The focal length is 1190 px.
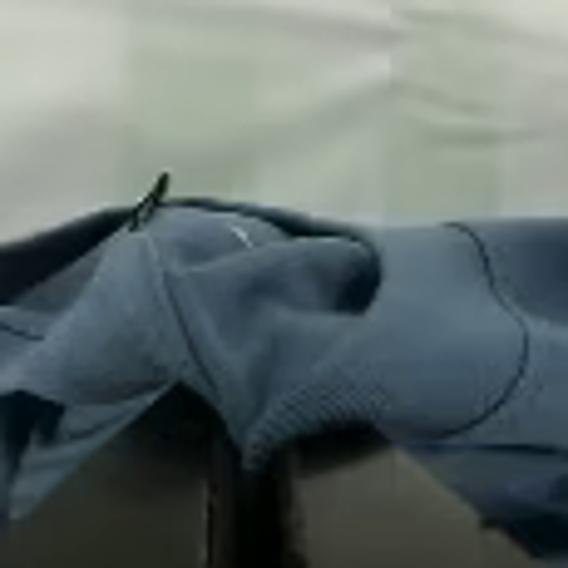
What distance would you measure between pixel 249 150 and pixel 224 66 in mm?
23

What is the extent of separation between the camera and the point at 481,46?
0.350 meters

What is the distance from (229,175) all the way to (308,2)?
0.181 ft

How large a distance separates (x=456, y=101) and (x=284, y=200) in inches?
2.53

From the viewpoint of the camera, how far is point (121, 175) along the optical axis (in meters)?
0.301

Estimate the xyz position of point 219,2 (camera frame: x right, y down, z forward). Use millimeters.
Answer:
(-17, -75, 315)

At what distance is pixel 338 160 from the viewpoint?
0.328m

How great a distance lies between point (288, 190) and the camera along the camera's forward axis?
321mm

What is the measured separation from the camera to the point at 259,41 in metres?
0.319

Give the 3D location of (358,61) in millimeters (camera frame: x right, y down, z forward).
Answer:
(21, -63, 332)

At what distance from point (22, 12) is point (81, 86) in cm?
2.3

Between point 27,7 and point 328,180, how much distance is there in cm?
9.3

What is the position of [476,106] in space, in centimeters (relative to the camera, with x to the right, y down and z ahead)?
(5.7, -5.2, 34.8)

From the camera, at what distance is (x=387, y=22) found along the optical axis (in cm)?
33.7

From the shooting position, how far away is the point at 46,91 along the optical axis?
0.964ft

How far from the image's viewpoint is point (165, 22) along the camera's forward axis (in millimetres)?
308

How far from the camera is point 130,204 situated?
0.301 m

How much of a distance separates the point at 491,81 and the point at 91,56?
0.122 m
